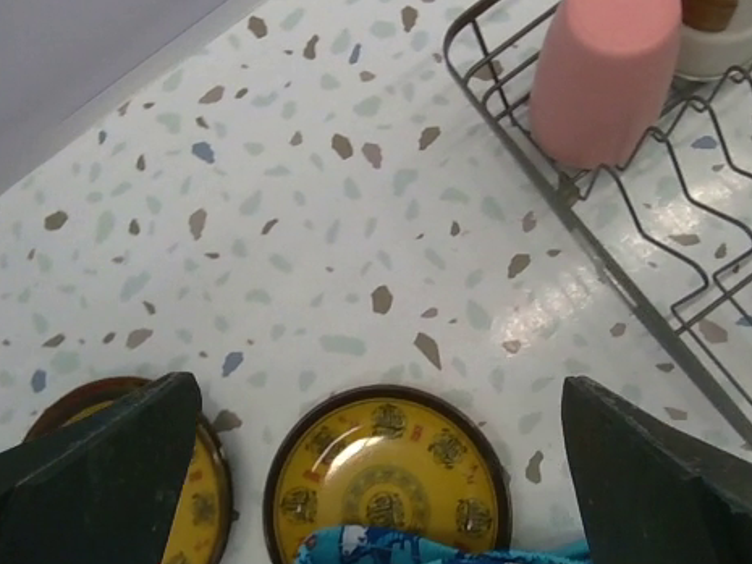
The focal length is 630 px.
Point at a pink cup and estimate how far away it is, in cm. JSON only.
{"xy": [605, 68], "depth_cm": 29.8}
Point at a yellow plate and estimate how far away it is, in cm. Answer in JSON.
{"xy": [390, 456], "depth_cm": 39.4}
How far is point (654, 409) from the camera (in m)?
0.380
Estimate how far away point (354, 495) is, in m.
0.393
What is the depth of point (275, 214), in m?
0.439
